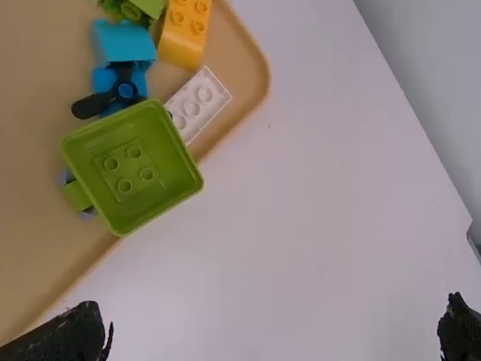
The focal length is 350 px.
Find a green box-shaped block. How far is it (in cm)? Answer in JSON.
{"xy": [133, 166], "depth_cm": 22.5}
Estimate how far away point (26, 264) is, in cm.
21.1
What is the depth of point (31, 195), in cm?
21.4
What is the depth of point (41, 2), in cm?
22.1
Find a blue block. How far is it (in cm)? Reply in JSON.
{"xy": [122, 44], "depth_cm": 22.0}
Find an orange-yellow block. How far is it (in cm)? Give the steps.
Position in the image: (186, 24)
Edge pixels: (164, 21), (208, 30)
Apparent size = √((208 - 164)² + (30 - 21)²) = 45 px
True size ≈ 3.2 cm
Distance = focal length · true size / apparent size = 350 · 3.2 / 45 = 24.9 cm
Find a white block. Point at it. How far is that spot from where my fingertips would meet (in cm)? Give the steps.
Where the fingertips would meet: at (270, 322), depth ≈ 9.5 cm
White block: at (199, 104), depth ≈ 26.5 cm
Forward = object depth - fingertip depth = 26.5 - 9.5 = 17.0 cm
Right of the fingertips ≈ -5.4 cm
Down from the fingertips ≈ -10.5 cm
Distance = √(forward² + right² + down²) = √(17.0² + (-5.4)² + (-10.5)²) = 20.7 cm
